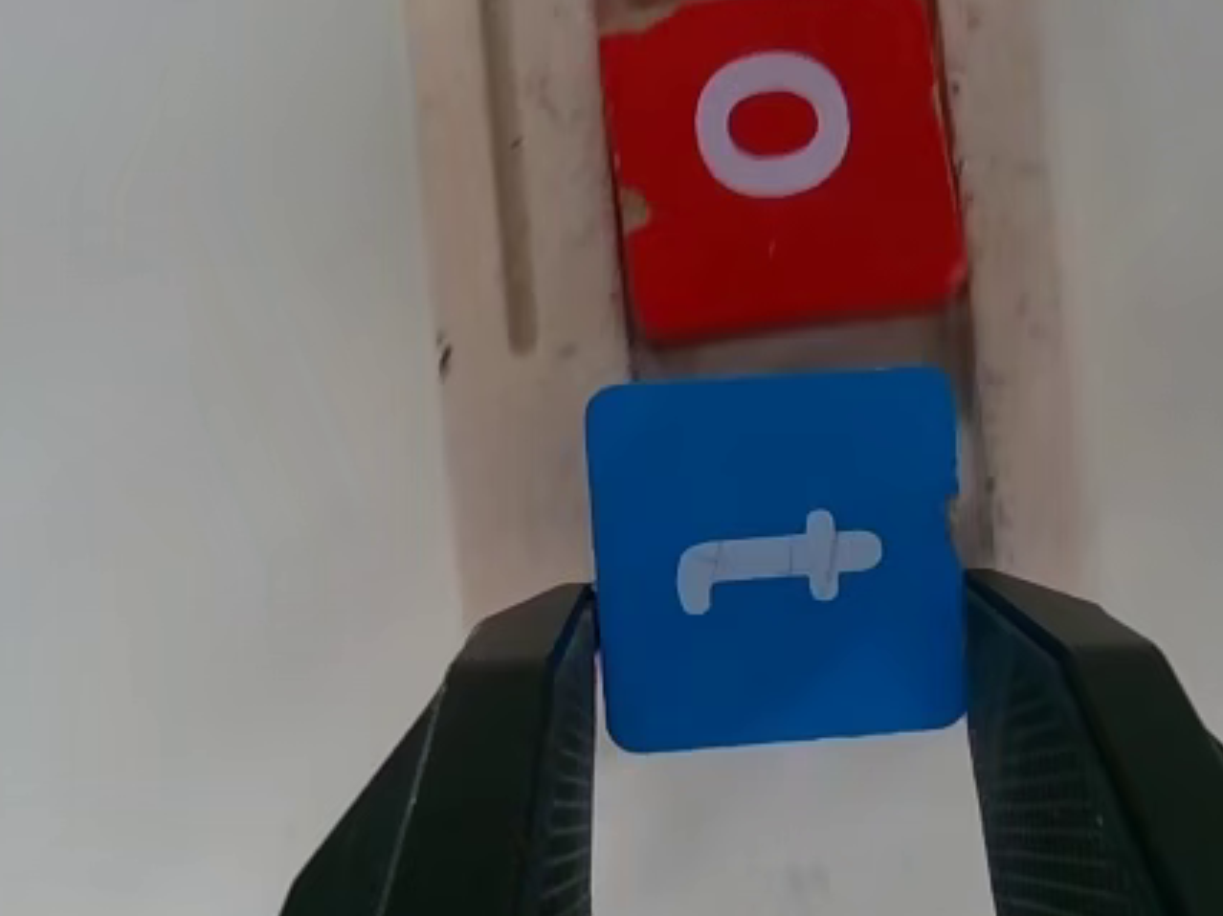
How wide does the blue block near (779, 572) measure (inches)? 1.1 inches
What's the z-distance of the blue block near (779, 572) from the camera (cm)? 9.3 centimeters
